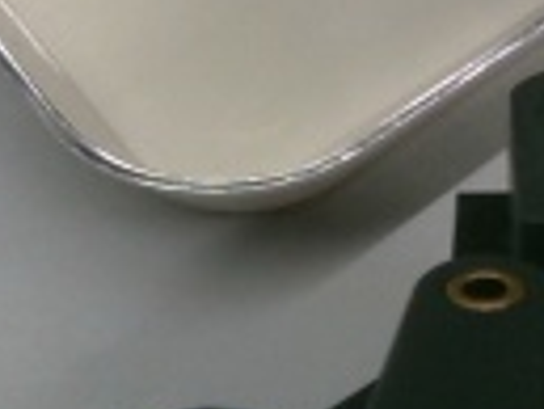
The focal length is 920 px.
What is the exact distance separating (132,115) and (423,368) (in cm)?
9.9

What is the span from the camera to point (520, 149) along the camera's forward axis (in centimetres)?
8.4

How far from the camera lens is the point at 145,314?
13.8 centimetres

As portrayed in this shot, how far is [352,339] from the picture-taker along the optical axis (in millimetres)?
133

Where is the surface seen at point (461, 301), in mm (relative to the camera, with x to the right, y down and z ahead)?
(14, 7, 69)

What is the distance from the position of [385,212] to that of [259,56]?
0.036 metres

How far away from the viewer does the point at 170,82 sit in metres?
0.156

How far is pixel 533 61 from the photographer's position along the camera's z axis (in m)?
0.151

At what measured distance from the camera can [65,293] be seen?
5.56 inches

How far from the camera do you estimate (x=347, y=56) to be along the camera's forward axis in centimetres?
15.6

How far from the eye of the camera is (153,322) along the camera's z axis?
0.451 feet

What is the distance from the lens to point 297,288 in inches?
5.42

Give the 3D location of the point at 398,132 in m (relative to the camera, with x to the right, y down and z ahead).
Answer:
(0.018, -0.010, 0.128)

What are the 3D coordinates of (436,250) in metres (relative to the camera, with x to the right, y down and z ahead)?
(0.025, 0.007, 0.138)

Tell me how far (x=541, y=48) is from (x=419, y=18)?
2.7 centimetres
